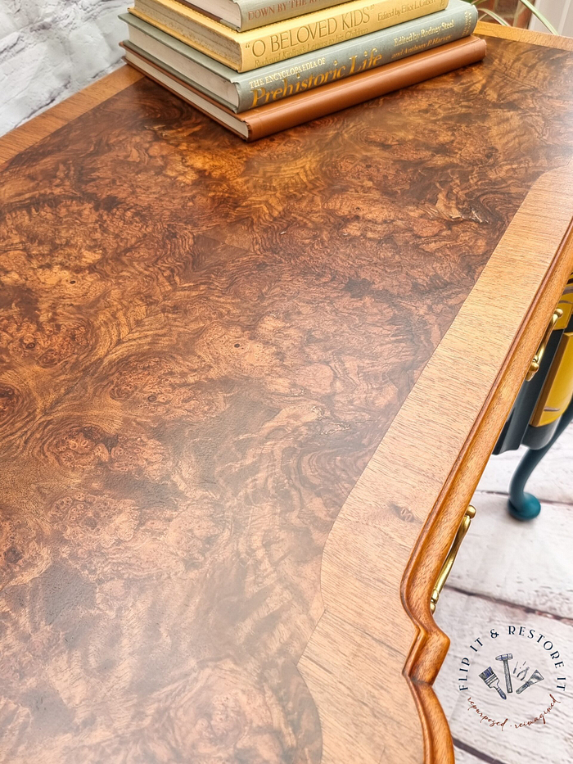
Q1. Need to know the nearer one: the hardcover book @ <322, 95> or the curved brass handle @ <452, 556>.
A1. the curved brass handle

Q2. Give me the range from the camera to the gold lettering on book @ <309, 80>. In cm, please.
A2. 97.2 cm

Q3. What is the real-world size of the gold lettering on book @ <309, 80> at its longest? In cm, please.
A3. 12.3 cm

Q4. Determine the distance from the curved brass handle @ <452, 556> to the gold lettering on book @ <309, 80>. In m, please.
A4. 0.460 m

